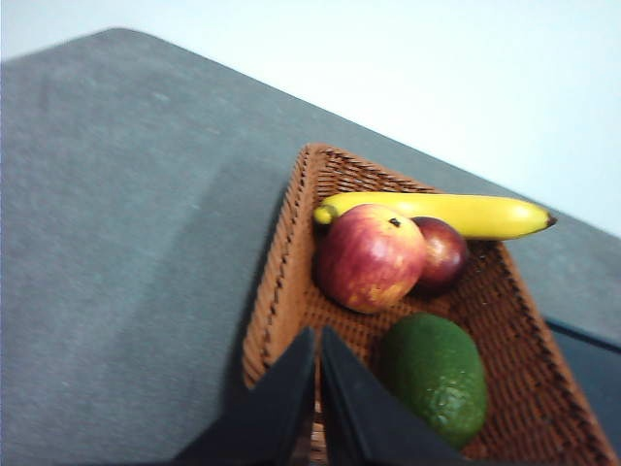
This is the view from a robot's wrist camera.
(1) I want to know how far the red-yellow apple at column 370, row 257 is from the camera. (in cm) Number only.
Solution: 28
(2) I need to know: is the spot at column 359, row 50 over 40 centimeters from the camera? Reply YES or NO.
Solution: YES
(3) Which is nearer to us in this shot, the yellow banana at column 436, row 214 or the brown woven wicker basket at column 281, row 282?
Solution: brown woven wicker basket
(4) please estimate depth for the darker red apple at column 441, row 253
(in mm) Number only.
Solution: 326
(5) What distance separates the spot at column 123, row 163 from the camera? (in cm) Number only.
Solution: 36
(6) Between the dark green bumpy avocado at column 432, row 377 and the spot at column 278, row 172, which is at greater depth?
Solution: spot at column 278, row 172
